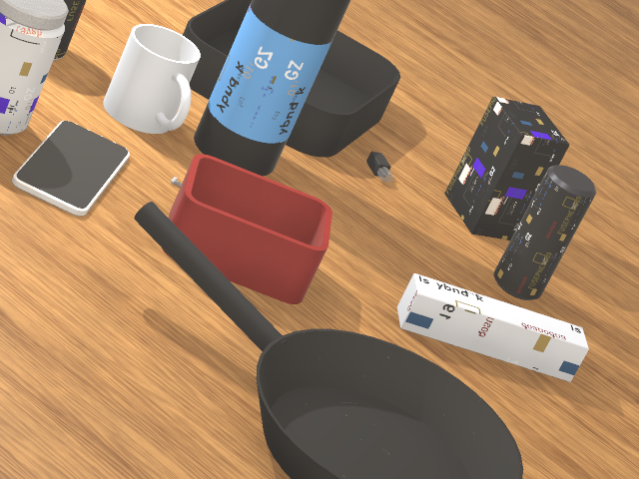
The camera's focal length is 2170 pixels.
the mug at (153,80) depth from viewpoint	212 cm
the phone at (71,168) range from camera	201 cm
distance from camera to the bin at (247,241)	195 cm
